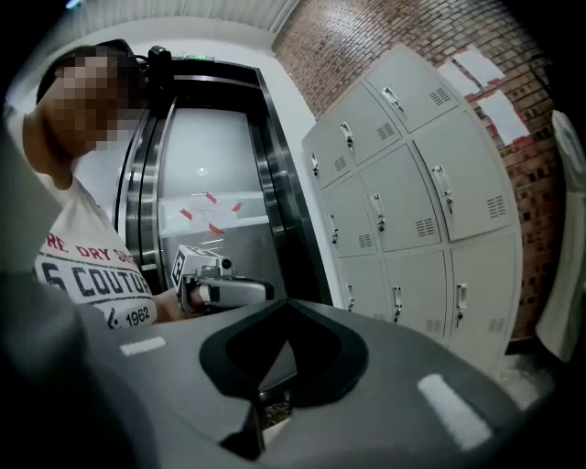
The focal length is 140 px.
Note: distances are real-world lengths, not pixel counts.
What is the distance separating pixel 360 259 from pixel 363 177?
431 mm

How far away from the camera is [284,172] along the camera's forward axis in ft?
2.824

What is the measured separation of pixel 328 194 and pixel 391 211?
1.271 feet

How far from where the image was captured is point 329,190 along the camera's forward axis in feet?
2.660

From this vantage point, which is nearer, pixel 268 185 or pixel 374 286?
pixel 374 286

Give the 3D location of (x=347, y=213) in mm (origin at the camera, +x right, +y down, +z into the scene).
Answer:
(299, -107, 735)

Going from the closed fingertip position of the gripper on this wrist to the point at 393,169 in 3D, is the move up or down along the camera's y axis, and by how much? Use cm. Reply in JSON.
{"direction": "up", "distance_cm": 33.0}

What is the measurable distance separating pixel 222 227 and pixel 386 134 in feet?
3.216

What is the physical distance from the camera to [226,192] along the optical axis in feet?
2.705

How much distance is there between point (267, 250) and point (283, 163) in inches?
22.92

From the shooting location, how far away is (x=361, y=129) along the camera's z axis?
0.558 m

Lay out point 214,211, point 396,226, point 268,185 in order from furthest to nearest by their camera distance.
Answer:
point 268,185, point 214,211, point 396,226

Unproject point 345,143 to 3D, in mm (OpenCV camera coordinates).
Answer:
(283, -488, 649)

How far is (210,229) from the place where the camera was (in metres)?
0.731

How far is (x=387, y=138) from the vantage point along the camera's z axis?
0.471m

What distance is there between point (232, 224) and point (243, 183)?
1.007 feet

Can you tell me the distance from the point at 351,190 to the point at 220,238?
782 millimetres

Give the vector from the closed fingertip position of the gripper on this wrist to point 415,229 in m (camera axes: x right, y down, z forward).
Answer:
(0.505, -0.068, 0.353)

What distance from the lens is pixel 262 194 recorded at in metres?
0.951

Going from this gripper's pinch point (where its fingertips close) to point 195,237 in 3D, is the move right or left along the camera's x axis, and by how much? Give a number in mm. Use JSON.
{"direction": "left", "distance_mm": 542}

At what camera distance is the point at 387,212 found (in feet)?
1.806

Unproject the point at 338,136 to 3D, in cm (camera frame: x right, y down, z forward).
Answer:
(25.5, -55.3, 67.3)

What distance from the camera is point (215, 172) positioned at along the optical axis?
0.813 meters

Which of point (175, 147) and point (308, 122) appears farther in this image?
point (308, 122)

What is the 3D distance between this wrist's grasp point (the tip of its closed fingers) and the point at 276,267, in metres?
0.808

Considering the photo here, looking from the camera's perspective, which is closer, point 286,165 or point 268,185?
point 286,165

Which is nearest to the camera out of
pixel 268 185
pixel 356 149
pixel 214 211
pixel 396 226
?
pixel 396 226
